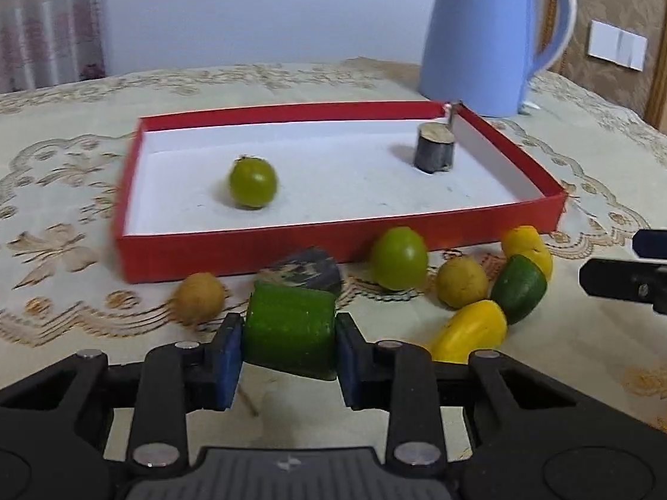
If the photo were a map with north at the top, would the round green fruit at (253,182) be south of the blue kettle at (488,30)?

yes

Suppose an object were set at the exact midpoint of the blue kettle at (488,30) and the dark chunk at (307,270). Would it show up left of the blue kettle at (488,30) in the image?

yes

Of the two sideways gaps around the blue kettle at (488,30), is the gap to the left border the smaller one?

no

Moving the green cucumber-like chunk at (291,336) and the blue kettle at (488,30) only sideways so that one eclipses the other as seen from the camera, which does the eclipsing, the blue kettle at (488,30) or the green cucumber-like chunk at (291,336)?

the green cucumber-like chunk

